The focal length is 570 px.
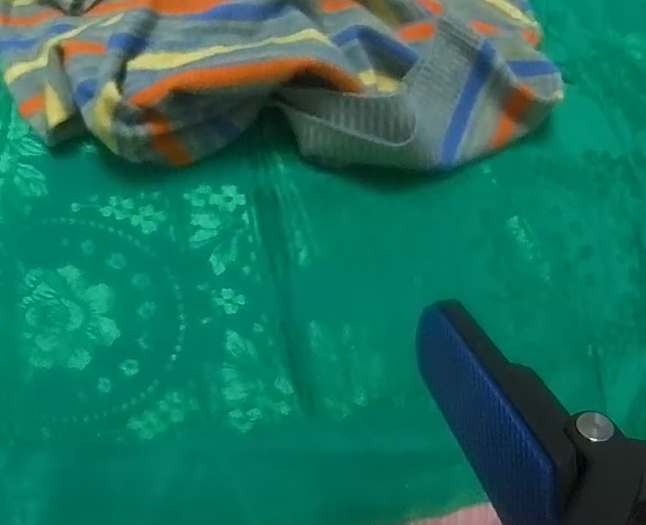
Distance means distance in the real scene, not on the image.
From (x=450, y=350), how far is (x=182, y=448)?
0.412 ft

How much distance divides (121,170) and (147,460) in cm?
12.9

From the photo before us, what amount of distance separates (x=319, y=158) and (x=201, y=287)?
80 mm

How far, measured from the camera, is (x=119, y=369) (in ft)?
0.672

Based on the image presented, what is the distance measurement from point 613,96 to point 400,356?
21.9cm

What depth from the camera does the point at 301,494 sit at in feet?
0.645

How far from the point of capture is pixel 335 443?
20.5 cm

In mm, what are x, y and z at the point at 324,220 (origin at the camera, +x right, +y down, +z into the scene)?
(1, -18, 245)

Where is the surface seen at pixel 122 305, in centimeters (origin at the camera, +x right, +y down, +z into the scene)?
(-7.8, 1.9, 21.5)

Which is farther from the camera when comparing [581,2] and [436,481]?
[581,2]

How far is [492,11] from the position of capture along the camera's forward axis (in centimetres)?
32.3

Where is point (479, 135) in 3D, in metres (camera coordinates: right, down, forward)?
(0.080, -0.059, 0.272)

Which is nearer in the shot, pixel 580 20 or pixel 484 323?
pixel 484 323

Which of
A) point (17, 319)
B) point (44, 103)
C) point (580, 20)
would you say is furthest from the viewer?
point (580, 20)

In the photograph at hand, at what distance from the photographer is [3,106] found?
24.5 cm

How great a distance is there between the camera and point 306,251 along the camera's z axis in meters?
0.237

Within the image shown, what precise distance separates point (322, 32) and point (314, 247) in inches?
3.91

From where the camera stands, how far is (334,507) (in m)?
0.196

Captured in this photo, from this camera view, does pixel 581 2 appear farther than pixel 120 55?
Yes

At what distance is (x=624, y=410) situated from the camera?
225 mm

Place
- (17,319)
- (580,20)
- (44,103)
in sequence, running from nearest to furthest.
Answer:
(17,319) < (44,103) < (580,20)

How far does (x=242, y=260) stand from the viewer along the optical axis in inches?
9.12

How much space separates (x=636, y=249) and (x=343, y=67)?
179 mm
